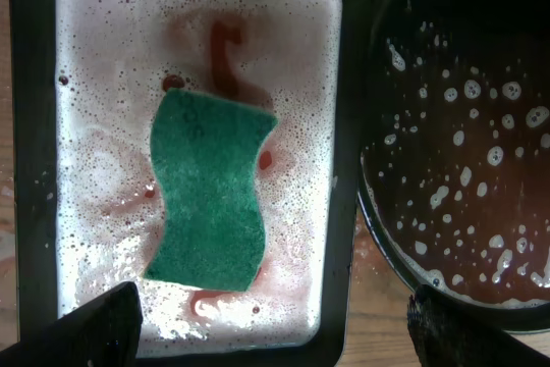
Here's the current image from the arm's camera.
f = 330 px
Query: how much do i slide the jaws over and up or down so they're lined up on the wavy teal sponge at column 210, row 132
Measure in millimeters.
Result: Left: 38 mm, up: 15 mm
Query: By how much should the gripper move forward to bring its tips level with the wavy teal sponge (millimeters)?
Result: 116 mm
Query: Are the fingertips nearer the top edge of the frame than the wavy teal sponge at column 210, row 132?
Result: No
